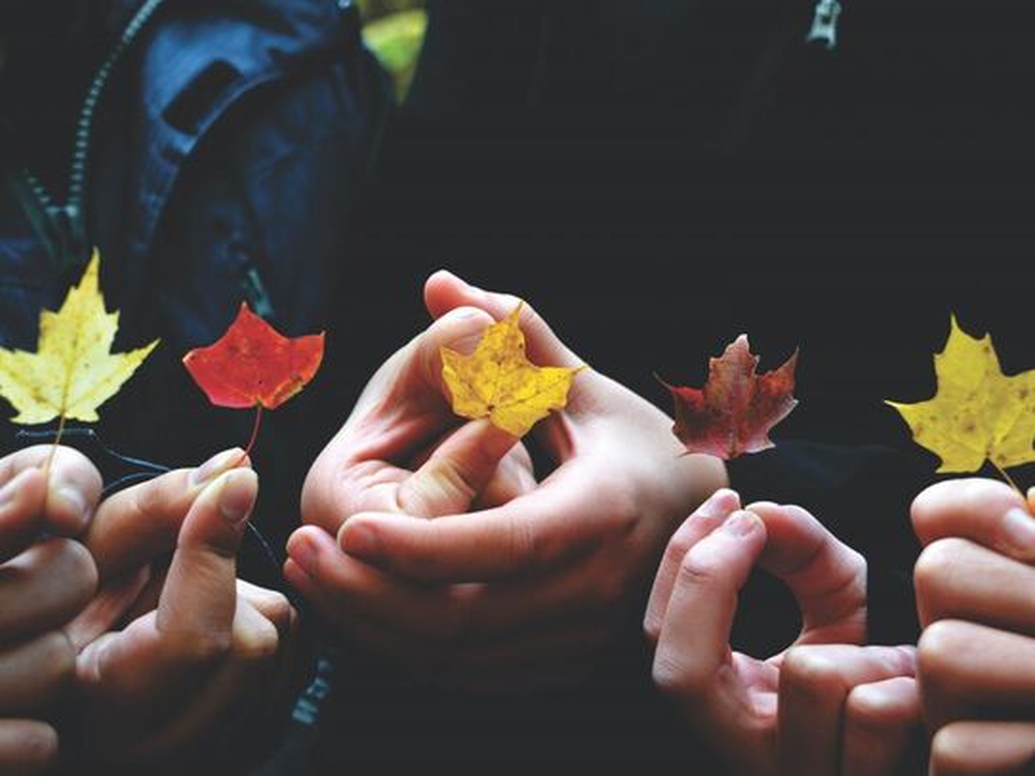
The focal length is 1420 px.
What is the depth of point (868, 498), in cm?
59.0
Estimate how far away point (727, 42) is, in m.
0.68
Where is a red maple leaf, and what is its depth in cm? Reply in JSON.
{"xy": [254, 365], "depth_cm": 49.7}
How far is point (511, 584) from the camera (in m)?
0.51
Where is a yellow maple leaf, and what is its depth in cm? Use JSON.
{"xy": [506, 380], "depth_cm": 48.6}
